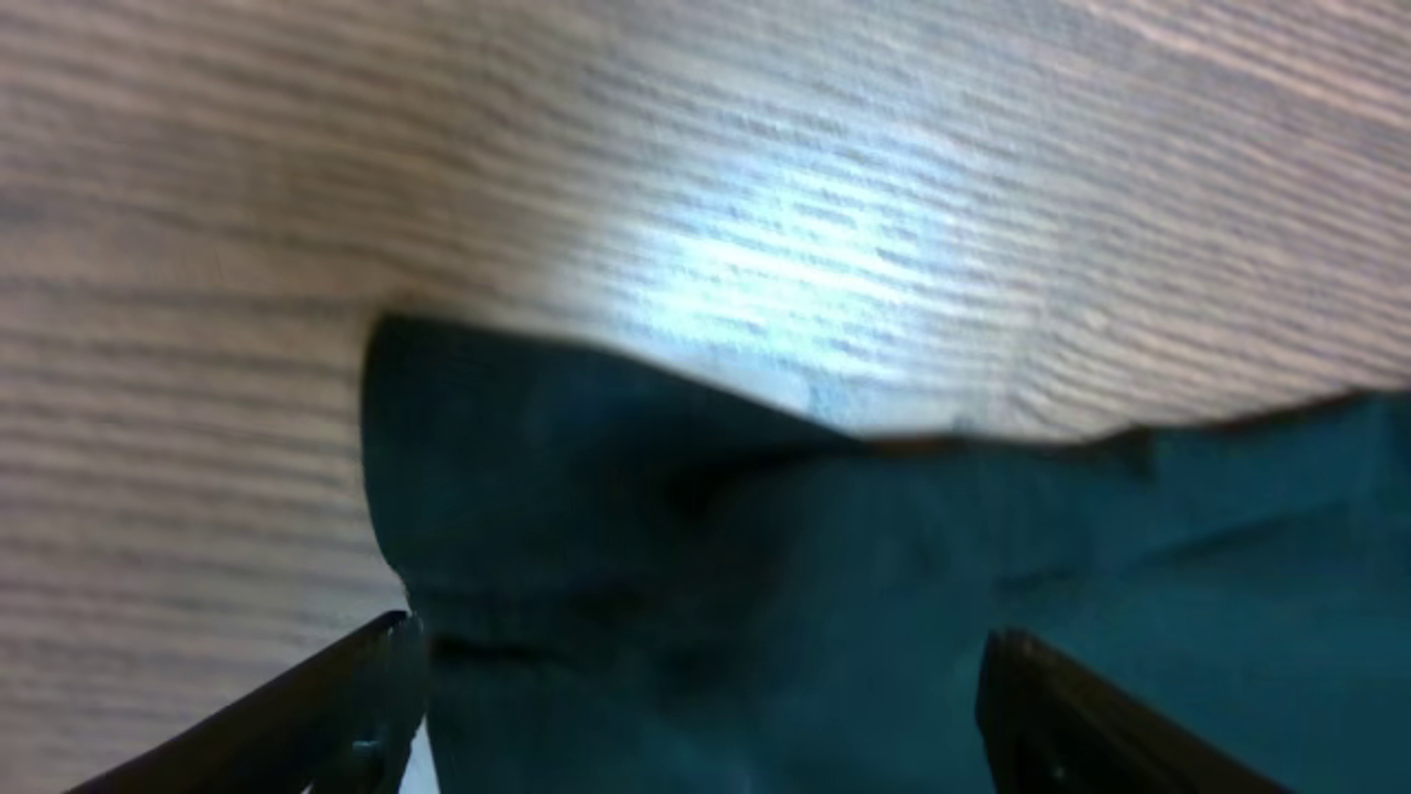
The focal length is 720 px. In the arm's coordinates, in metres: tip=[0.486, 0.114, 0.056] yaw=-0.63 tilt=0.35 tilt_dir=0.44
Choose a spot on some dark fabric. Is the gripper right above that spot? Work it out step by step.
Dark fabric: pixel (713, 585)
Spot straight below the gripper: (654, 512)
Gap right in the image ≈ 0.013 m
Gap up in the image ≈ -0.018 m
Image right, in the arm's axes = (cos(yaw), sin(yaw)) = (cos(-0.63), sin(-0.63)) = (0.808, -0.589)
Image up, in the arm's axes = (-sin(yaw), cos(yaw)) = (0.589, 0.808)
Move = gap right × image right + gap up × image up = 0.013 × (0.808, -0.589) + (-0.018) × (0.589, 0.808) = (0.000, -0.022) m
New position = tip + move = (0.486, 0.114) + (0.000, -0.022) = (0.486, 0.092) m
Length of the move = √(0.000² + (-0.022)²) = 0.022 m
Lined up (within 0.02 m)? 0.022 ≥ 0.02, so no
